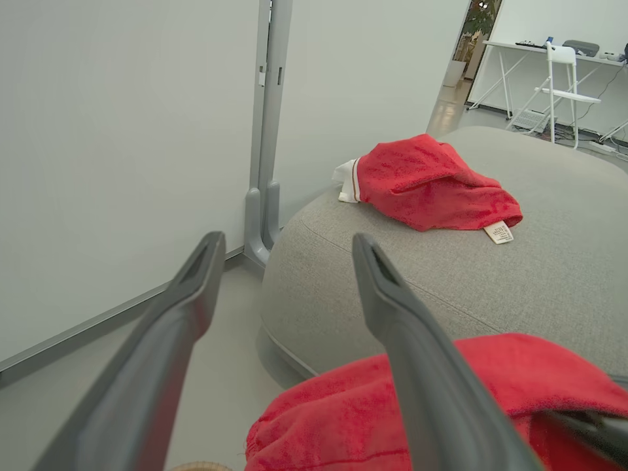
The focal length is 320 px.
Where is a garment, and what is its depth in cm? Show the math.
Position in the image: (413, 177)
Endpoints: (360, 158), (520, 220)
Apparent span = √((520 - 360)² + (220 - 158)²) = 172 px
Physical span ≈ 23.0 cm
Distance = focal length × physical span / apparent span = 320 × 23.0 / 172 = 42.8 cm
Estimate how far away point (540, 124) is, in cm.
304.5
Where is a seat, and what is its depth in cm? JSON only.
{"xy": [558, 53], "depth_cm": 248.3}
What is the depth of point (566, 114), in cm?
305.7
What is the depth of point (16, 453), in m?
0.45
